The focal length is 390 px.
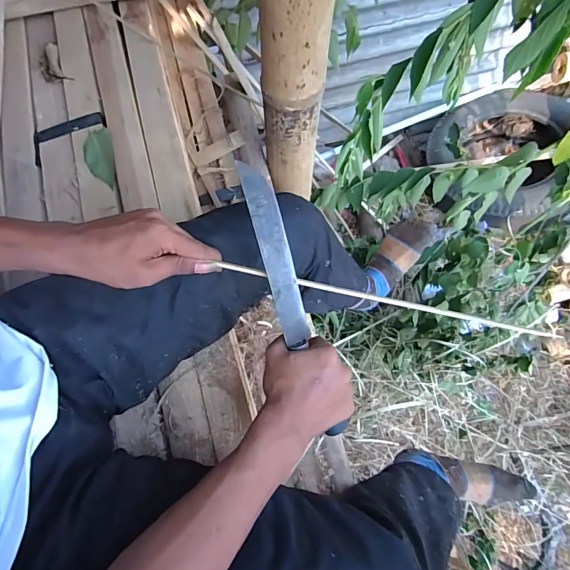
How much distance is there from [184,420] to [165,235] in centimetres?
22.8

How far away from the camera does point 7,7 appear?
0.648 m

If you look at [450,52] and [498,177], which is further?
[498,177]

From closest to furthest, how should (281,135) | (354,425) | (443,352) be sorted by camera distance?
(281,135)
(443,352)
(354,425)

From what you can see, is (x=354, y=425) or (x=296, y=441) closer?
(x=296, y=441)

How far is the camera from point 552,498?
106.3 centimetres

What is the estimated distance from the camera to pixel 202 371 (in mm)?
461

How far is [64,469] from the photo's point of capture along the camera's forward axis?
35.6cm

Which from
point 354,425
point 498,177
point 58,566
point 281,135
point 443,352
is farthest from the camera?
point 354,425

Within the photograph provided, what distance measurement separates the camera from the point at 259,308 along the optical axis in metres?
0.571

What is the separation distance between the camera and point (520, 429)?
110.7cm

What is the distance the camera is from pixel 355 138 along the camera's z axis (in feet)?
2.024

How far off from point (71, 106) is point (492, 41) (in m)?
1.333

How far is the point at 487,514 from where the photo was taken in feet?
3.300

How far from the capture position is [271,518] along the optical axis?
0.347 meters

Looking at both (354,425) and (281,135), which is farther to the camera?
(354,425)

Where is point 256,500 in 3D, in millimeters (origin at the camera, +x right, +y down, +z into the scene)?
(-24, 181, 323)

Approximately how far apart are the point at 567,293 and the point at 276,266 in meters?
1.225

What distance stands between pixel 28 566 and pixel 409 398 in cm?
94.2

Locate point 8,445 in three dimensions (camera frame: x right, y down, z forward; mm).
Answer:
(-222, 129, 309)

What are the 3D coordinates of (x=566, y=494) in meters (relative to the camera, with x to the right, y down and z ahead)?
(0.778, 0.579, 1.064)

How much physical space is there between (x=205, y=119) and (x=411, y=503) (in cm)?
67.2

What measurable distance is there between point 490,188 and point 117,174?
2.154 ft
